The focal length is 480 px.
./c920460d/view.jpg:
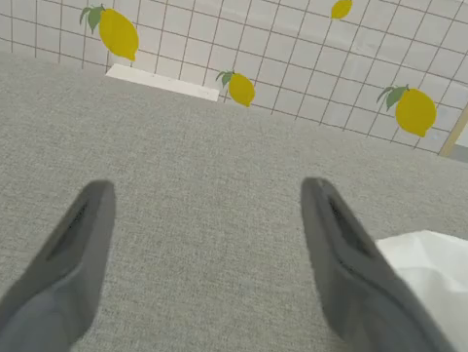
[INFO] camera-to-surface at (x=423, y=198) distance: 360 mm
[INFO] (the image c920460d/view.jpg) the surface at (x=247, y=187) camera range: 315 mm
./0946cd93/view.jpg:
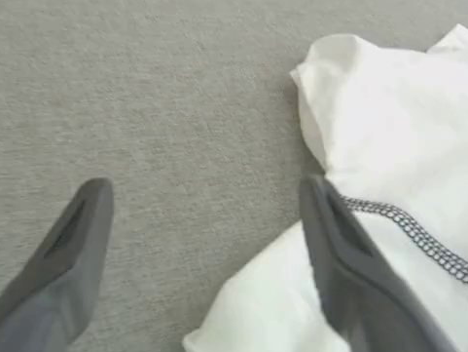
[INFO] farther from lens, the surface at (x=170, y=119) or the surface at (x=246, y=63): the surface at (x=246, y=63)
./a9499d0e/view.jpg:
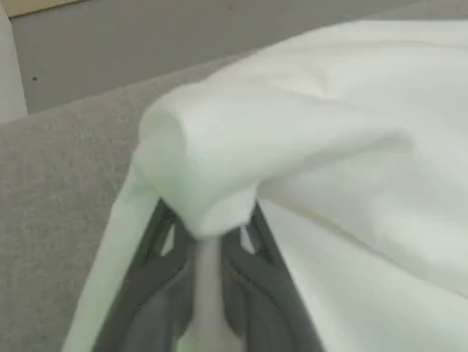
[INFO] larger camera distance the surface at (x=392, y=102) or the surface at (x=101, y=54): the surface at (x=101, y=54)
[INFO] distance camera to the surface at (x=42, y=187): 178 mm
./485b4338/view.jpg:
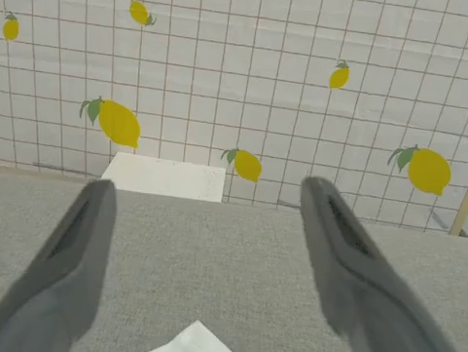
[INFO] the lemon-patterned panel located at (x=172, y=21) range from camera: 805 mm
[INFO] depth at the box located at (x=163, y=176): 873 mm
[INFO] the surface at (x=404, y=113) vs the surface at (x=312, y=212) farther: the surface at (x=404, y=113)
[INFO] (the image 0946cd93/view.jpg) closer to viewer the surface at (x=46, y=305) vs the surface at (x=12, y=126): the surface at (x=46, y=305)
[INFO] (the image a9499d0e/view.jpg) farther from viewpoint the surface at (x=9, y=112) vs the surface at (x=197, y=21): the surface at (x=197, y=21)
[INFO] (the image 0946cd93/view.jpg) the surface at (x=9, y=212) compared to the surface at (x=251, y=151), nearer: the surface at (x=9, y=212)
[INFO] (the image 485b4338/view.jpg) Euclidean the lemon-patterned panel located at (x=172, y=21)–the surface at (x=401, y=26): 380 mm
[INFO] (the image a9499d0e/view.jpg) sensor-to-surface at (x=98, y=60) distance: 658 mm
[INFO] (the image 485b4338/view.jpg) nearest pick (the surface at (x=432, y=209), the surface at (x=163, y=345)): the surface at (x=163, y=345)
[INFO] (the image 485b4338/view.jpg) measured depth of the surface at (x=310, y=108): 872 mm
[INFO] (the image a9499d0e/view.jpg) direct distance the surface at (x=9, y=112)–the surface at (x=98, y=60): 181 mm
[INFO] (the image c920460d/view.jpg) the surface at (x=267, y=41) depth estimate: 885 mm
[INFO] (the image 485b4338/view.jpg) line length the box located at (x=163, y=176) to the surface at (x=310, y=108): 293 mm
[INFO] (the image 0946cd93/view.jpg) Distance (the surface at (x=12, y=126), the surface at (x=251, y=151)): 108 mm
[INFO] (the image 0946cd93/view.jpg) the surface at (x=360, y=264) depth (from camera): 84 mm
